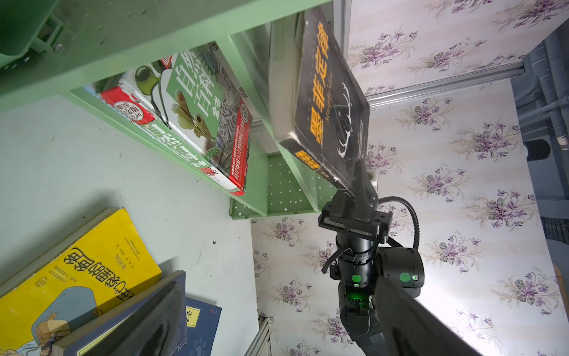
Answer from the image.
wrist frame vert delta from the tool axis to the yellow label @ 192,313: down 34 centimetres
